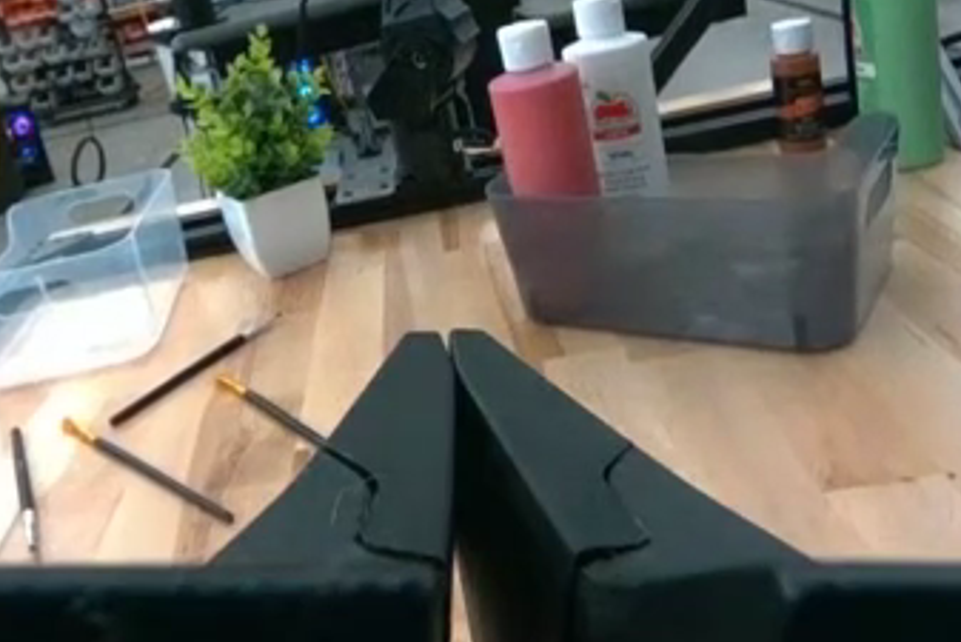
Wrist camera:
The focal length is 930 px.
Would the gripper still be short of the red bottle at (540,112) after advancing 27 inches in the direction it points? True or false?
False
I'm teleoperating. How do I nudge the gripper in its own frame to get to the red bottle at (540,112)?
Right 8.5 centimetres, down 6.8 centimetres, forward 39.3 centimetres
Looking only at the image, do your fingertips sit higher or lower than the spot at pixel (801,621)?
Higher
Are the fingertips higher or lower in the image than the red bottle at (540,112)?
Lower
